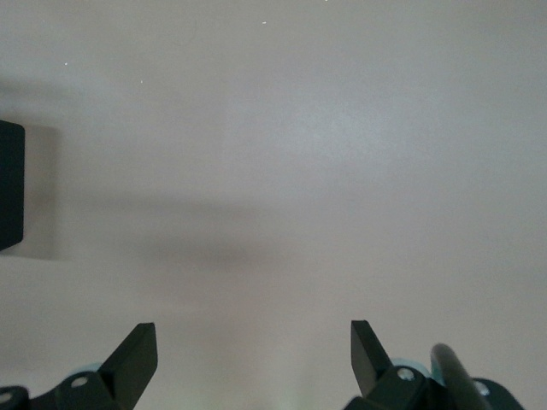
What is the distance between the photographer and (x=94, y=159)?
604mm

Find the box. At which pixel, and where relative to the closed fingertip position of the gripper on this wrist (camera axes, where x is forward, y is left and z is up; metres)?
(8, 184), offset (0.405, 0.454, 0.098)

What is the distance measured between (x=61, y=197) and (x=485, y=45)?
2.651ft

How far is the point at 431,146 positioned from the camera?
59.3cm

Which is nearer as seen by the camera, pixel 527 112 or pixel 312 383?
pixel 527 112

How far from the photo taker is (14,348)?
0.659 metres

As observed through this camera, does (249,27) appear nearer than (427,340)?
Yes

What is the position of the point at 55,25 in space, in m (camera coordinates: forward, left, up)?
(0.573, 0.384, 0.317)

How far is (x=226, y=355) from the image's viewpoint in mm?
657

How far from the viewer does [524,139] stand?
1.931 feet

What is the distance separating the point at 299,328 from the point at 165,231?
0.319 meters

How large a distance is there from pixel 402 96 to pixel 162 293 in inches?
22.67

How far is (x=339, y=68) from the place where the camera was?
57.6 centimetres

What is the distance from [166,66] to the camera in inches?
22.81

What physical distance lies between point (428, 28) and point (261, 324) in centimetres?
61.7

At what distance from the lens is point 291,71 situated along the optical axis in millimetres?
578

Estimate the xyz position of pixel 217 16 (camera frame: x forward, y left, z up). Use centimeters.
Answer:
(56.7, 10.0, 32.8)

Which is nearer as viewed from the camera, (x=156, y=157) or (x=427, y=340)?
(x=156, y=157)
